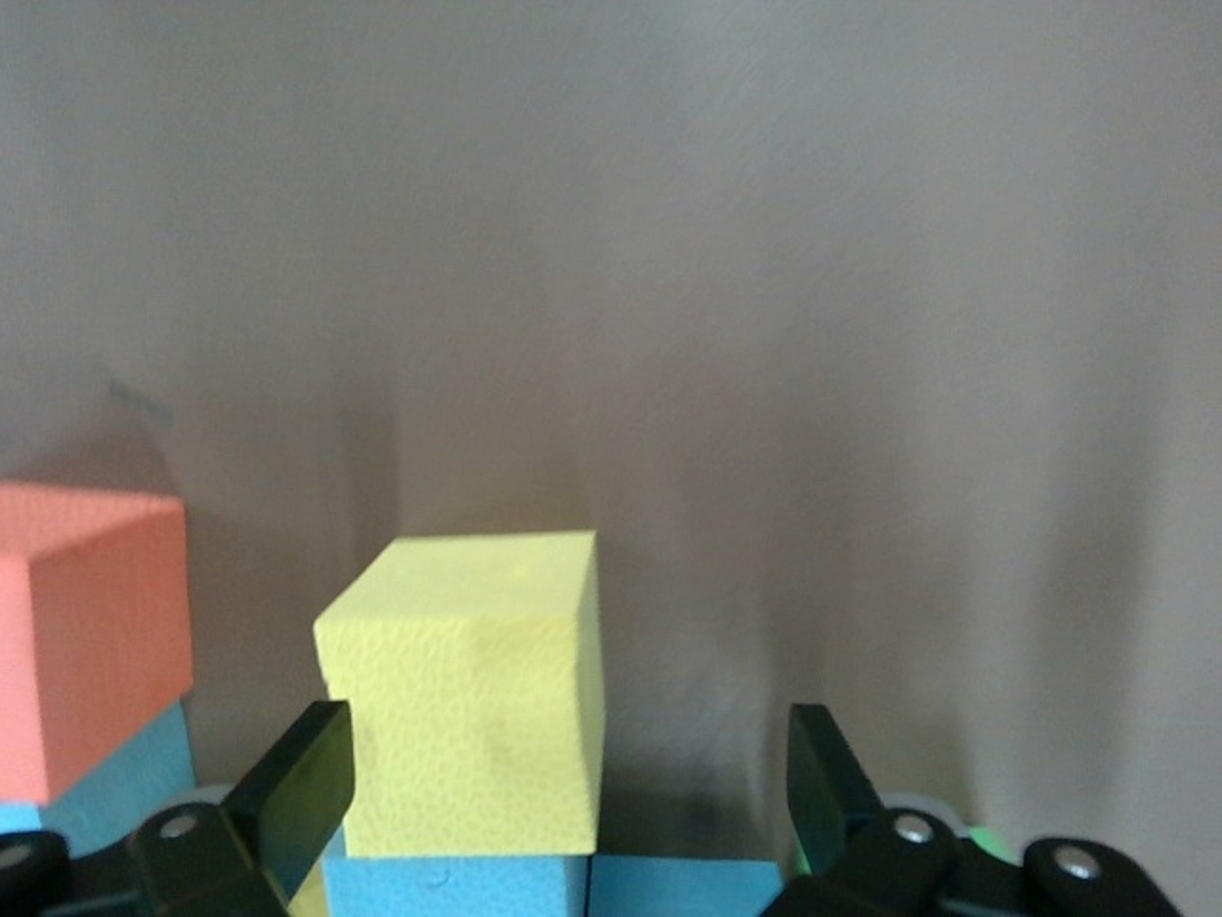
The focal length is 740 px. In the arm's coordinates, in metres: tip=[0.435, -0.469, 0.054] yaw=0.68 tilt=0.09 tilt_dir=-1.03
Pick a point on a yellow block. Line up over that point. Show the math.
Yellow block: at (466, 688)
Spot straight below the gripper: (570, 746)
Offset right in the image ≈ -0.021 m
Offset up in the image ≈ 0.015 m
Image right, in the arm's axes = (cos(yaw), sin(yaw)) = (cos(0.68), sin(0.68)) = (0.778, 0.629)
Image up, in the arm's axes = (-sin(yaw), cos(yaw)) = (-0.629, 0.778)
Move = offset right * image right + offset up * image up = -0.021 * (0.778, 0.629) + 0.015 * (-0.629, 0.778) = (-0.026, -0.002) m
Goal = tip + move = (0.435, -0.469) + (-0.026, -0.002) = (0.409, -0.471) m
Distance to move = sqrt((-0.026)^2 + (-0.002)^2) = 0.026 m
Already lined up (within 0.02 m)? 0.026 >= 0.02, so no
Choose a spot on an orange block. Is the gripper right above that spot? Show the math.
Orange block: at (84, 660)
Spot straight below the gripper: (570, 746)
Offset right in the image ≈ -0.124 m
Offset up in the image ≈ 0.013 m
Image right, in the arm's axes = (cos(yaw), sin(yaw)) = (cos(0.68), sin(0.68)) = (0.778, 0.629)
Image up, in the arm's axes = (-sin(yaw), cos(yaw)) = (-0.629, 0.778)
Move = offset right * image right + offset up * image up = -0.124 * (0.778, 0.629) + 0.013 * (-0.629, 0.778) = (-0.105, -0.068) m
Goal = tip + move = (0.435, -0.469) + (-0.105, -0.068) = (0.330, -0.537) m
Distance to move = sqrt((-0.105)^2 + (-0.068)^2) = 0.125 m
Lined up (within 0.02 m)? 0.125 >= 0.02, so no
